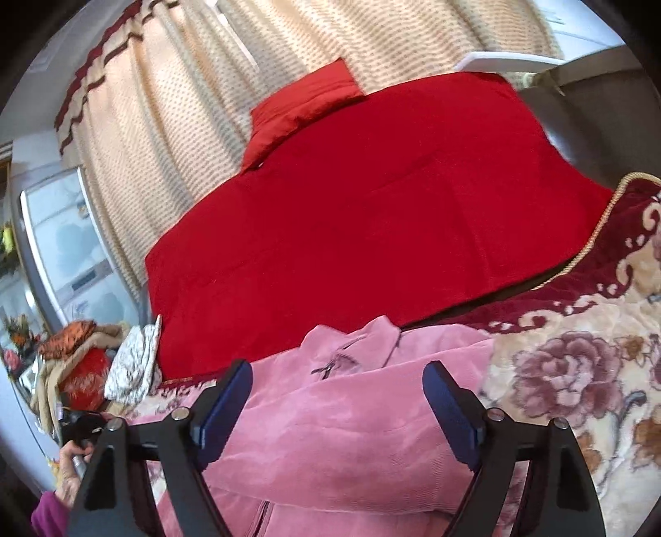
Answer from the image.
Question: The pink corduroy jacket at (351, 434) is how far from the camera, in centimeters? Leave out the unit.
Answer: 22

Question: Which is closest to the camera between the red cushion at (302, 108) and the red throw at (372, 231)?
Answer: red throw

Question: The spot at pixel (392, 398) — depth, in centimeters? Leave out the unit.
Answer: 24

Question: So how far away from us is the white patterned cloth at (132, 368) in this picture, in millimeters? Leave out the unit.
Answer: 622

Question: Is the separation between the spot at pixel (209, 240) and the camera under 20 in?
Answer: nope

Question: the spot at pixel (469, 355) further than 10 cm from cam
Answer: yep

